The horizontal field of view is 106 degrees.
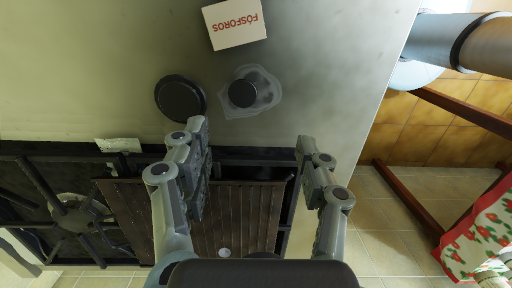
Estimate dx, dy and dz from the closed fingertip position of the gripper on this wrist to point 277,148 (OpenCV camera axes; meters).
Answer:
(0.042, 0.005, 0.220)

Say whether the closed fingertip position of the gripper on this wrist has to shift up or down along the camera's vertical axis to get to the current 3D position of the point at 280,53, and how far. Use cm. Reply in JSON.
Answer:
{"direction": "up", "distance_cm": 13.3}

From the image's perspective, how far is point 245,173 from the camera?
1.304 feet

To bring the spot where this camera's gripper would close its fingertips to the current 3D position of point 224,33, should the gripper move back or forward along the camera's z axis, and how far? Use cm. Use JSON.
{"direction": "forward", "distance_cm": 9.7}

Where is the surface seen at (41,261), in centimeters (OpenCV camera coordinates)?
(-56.8, 31.1, 51.5)

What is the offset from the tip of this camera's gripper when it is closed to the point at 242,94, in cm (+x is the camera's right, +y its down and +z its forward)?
(-1.9, -8.1, 15.8)

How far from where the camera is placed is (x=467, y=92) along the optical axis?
1.23m

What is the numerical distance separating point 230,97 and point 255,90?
0.04 metres

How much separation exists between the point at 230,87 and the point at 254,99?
0.136ft

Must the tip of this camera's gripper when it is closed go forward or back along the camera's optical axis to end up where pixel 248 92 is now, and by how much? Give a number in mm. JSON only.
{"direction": "forward", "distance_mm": 157}

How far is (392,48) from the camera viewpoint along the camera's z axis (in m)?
0.28

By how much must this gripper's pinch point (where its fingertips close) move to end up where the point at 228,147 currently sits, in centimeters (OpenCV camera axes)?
(-4.9, 0.3, 21.7)

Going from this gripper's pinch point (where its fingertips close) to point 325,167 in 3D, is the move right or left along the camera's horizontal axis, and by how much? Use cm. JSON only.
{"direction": "right", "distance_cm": 4.4}

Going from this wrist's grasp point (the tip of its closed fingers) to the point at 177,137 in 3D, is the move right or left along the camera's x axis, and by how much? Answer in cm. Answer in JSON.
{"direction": "left", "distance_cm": 4.2}

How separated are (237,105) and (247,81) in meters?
0.04

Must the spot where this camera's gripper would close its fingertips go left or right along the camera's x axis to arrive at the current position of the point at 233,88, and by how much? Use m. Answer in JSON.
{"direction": "left", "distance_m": 0.033}

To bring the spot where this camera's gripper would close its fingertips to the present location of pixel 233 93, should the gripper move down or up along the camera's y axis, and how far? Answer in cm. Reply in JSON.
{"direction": "up", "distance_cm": 8.2}

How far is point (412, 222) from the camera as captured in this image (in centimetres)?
110.7

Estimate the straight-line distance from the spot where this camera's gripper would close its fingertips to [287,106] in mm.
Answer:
196

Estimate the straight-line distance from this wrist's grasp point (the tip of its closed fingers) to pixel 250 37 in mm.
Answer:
171
